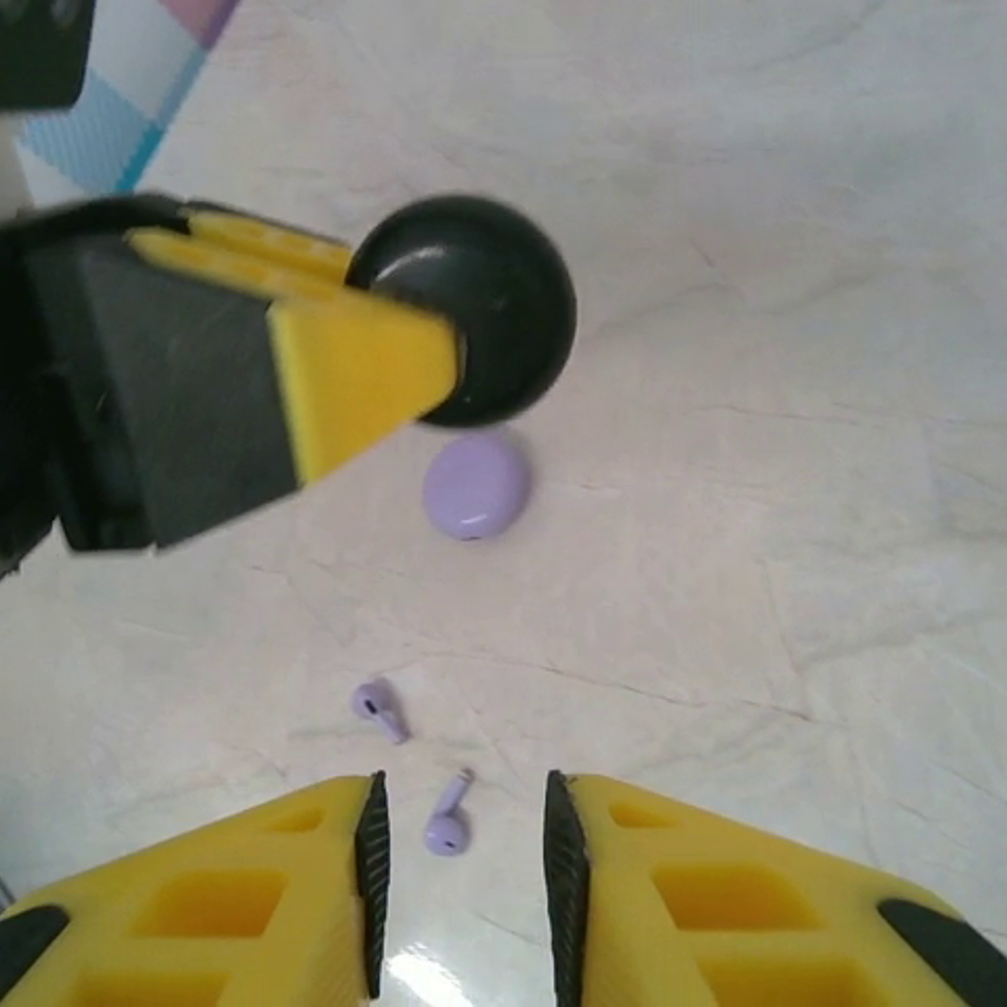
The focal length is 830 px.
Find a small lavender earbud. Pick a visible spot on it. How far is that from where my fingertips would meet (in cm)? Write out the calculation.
Where the fingertips would meet: pixel (464, 817), depth ≈ 9.3 cm
Small lavender earbud: pixel (445, 833), depth ≈ 33.2 cm
Forward = object depth - fingertip depth = 33.2 - 9.3 = 23.9 cm
Right of the fingertips ≈ -0.4 cm
Down from the fingertips ≈ 9.7 cm
Total distance = √(forward² + right² + down²) = √(23.9² + (-0.4)² + 9.7²) = 25.8 cm
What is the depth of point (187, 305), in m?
0.143
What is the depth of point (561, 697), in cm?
33.3
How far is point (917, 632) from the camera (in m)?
0.275
